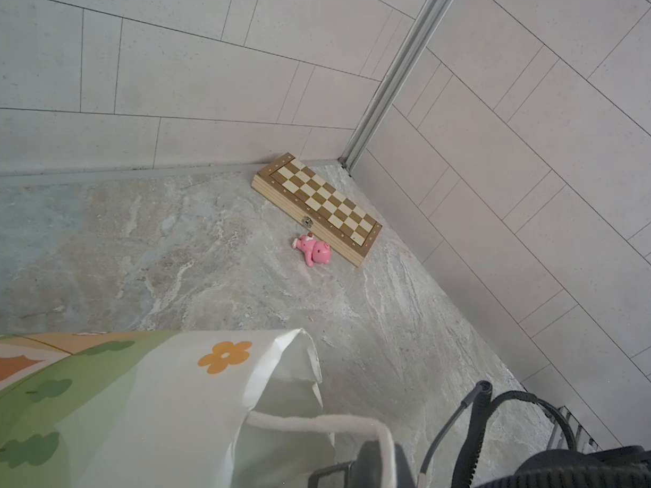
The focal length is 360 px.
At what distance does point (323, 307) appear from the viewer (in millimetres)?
568

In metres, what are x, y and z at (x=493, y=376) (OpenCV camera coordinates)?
(0.329, 0.242, 0.644)

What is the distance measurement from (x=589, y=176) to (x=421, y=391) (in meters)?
0.476

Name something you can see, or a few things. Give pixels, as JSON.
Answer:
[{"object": "paper bag", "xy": [131, 440]}]

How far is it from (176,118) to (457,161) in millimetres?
543

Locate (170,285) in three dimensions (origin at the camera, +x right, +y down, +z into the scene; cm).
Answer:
(-19.1, 5.0, 48.4)

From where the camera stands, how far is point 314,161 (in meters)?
0.870

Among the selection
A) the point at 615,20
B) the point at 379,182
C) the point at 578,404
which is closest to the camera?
the point at 615,20

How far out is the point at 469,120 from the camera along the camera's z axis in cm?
72.3

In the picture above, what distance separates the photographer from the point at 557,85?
0.603 metres

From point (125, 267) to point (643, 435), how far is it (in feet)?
3.073

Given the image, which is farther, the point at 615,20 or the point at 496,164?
the point at 496,164

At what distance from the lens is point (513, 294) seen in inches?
28.66

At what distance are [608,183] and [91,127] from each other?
2.685 ft

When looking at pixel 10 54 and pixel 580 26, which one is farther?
pixel 580 26

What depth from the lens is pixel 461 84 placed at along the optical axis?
0.720 metres

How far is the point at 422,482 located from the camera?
24.4cm

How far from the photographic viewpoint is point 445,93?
74.7 centimetres
